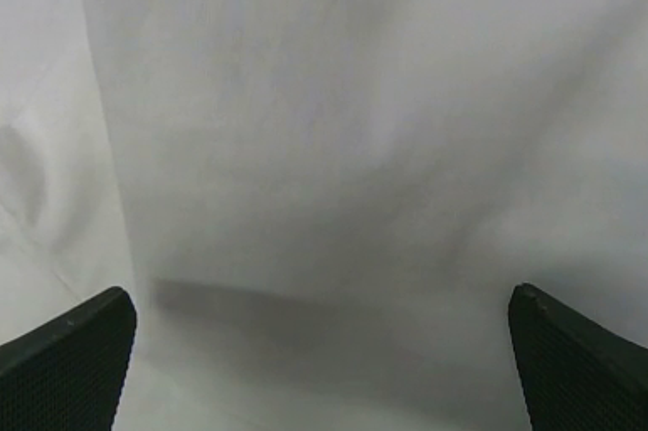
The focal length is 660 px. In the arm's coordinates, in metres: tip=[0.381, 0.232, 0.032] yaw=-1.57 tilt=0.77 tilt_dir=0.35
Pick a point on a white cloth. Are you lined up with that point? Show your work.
White cloth: at (419, 61)
Spot straight below the gripper: (335, 289)
Error right in the picture ≈ 0.020 m
Error up in the picture ≈ 0.053 m
Picture right, in the arm's axes = (cos(yaw), sin(yaw)) = (cos(-1.57), sin(-1.57)) = (0.001, -1.000)
Picture up, in the arm's axes = (-sin(yaw), cos(yaw)) = (1.000, 0.001)
Move = error right × picture right + error up × picture up = 0.020 × (0.001, -1.000) + 0.053 × (1.000, 0.001) = (0.053, -0.020) m
New position = tip + move = (0.381, 0.232) + (0.053, -0.020) = (0.434, 0.212) m
Distance to move = √(0.053² + (-0.020)²) = 0.057 m
Lined up (within 0.02 m)? 0.057 ≥ 0.02, so no
